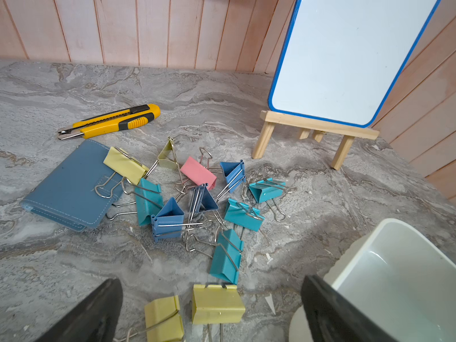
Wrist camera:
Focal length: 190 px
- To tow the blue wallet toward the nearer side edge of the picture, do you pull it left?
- yes
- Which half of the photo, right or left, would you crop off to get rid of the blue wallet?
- left
